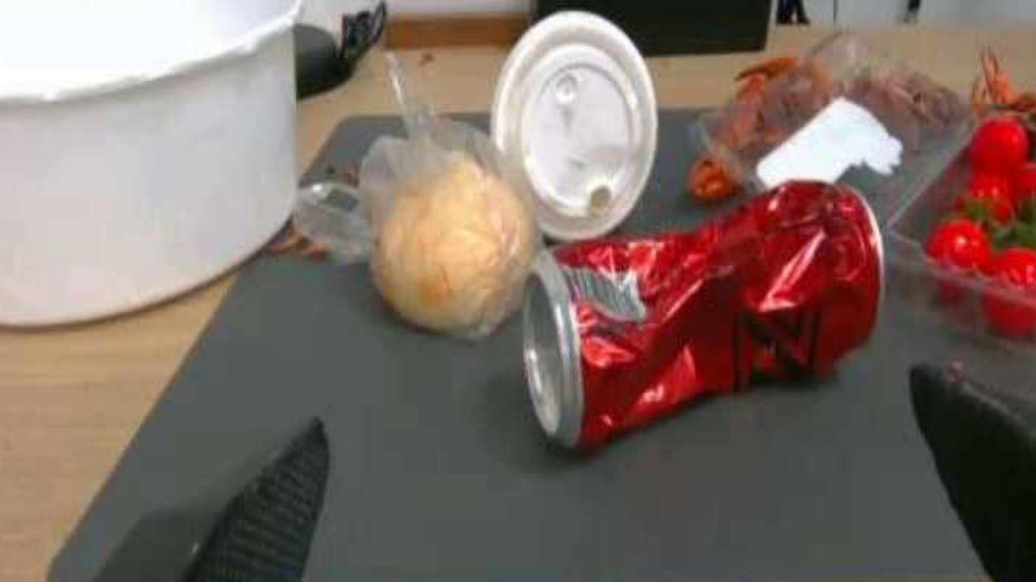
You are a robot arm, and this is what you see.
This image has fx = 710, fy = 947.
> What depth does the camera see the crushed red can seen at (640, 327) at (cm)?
25.2 centimeters
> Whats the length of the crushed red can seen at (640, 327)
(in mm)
140 millimeters
